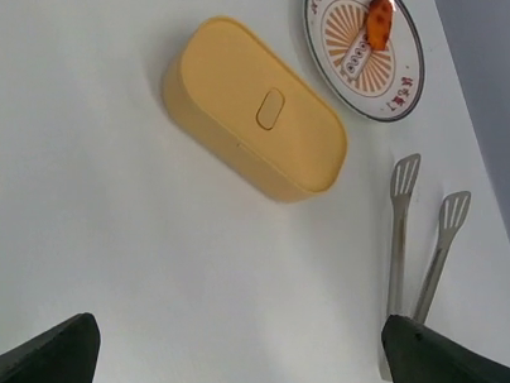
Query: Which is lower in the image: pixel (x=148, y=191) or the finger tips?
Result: The finger tips.
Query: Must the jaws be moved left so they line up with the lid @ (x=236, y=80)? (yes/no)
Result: Yes.
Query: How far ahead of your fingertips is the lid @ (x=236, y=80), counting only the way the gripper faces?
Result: 33 cm.
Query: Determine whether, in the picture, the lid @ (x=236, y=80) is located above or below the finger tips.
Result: Above.
